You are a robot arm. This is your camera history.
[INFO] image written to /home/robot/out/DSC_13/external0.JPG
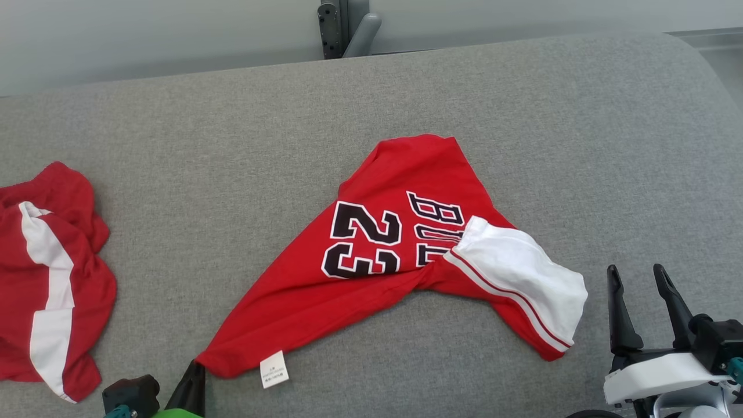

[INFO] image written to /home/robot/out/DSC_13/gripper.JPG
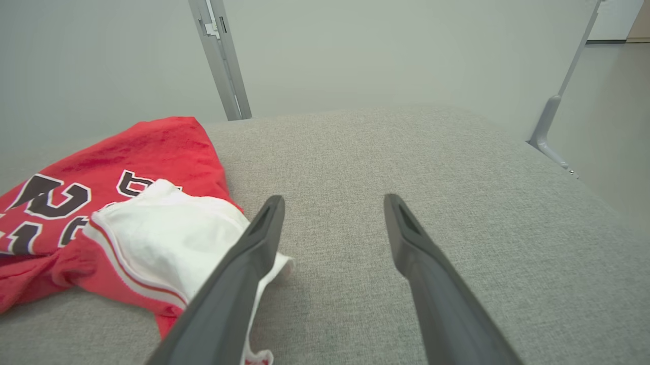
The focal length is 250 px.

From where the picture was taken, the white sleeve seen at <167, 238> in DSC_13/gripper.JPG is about 14.1cm away.
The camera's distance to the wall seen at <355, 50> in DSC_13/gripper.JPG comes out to 57.6cm.
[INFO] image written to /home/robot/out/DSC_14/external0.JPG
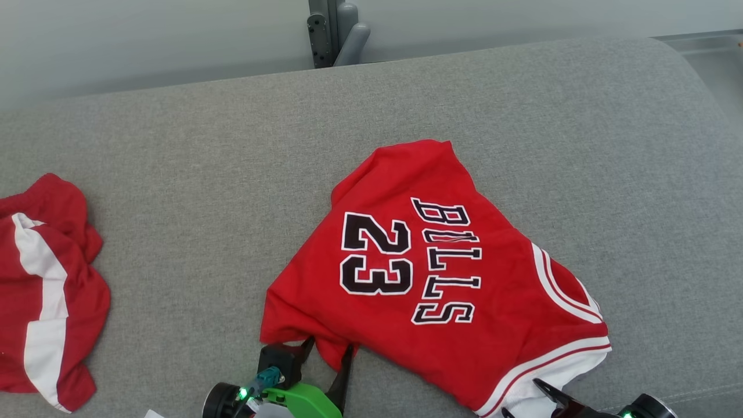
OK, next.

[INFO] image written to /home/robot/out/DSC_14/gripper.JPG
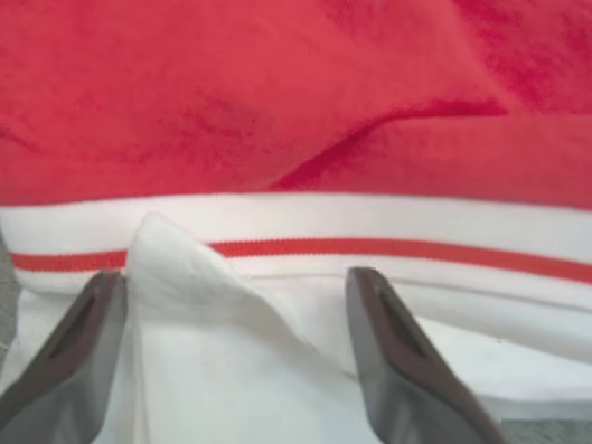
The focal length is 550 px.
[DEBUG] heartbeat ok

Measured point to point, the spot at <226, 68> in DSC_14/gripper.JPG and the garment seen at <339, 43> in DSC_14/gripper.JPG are 2.5cm apart.
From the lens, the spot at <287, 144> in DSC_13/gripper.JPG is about 31.4cm away.
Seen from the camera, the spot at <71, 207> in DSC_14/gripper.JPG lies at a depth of 10.7cm.
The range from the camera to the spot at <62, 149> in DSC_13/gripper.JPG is 35.4cm.
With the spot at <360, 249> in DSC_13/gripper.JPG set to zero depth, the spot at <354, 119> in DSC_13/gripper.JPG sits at 17.9cm.
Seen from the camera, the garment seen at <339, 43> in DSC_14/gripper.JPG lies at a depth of 11.9cm.
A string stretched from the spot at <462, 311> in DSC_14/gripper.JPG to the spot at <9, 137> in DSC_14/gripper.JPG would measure 9.7cm.
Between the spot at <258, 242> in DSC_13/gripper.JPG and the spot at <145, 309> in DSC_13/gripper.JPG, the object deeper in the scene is the spot at <145, 309> in DSC_13/gripper.JPG.
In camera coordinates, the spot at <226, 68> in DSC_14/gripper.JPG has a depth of 11.2cm.
